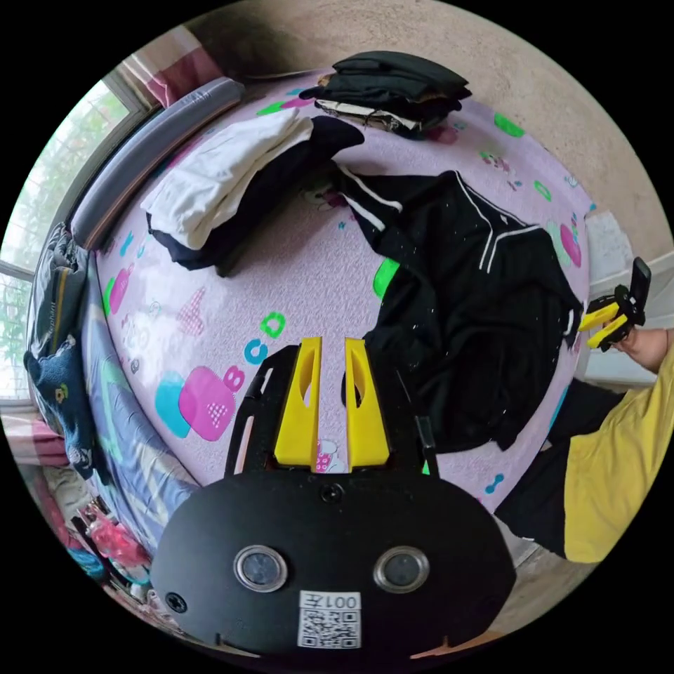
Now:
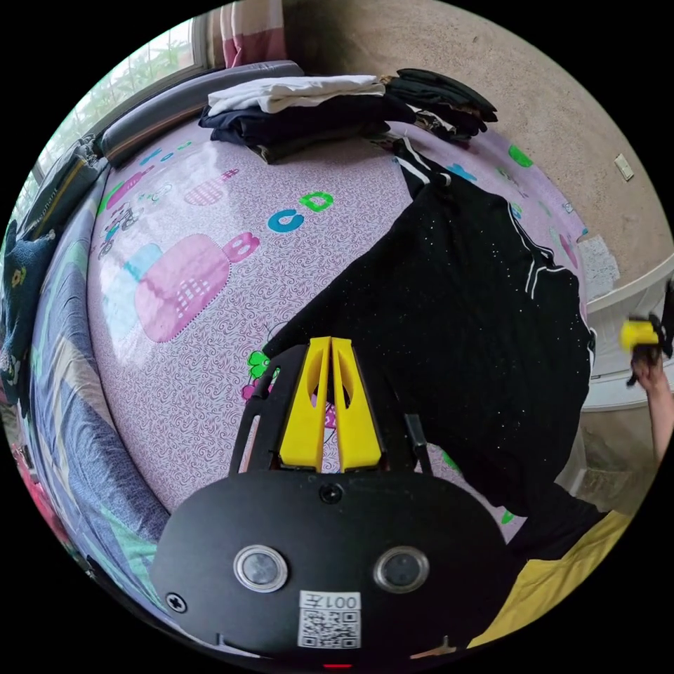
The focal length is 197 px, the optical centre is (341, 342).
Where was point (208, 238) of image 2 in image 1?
[210, 370]
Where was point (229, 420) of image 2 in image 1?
hidden
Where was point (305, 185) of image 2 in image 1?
[261, 305]
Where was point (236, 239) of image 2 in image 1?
[228, 372]
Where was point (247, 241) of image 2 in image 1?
[236, 374]
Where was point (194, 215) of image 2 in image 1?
[191, 346]
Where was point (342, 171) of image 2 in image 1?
[288, 272]
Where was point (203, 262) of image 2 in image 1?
[215, 391]
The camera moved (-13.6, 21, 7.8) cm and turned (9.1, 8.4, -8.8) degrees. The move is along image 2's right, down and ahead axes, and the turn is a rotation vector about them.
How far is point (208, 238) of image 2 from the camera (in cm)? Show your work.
Same point in image 1: (210, 370)
Lens distortion: too large to triangulate
Depth by eye ≈ 21.7 cm
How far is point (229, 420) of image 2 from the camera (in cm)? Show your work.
Same point in image 1: hidden, so can't triangulate
Depth by eye ≈ 17.7 cm
